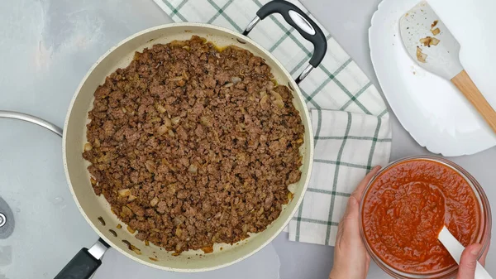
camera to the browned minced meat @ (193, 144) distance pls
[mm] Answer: 833mm
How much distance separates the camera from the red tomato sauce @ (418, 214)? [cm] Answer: 84.1cm
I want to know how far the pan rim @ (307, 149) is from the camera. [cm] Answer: 82.2cm
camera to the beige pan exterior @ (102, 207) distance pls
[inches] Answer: 33.9in
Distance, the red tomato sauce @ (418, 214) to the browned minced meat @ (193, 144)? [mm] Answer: 286mm
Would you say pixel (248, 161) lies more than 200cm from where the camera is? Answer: no
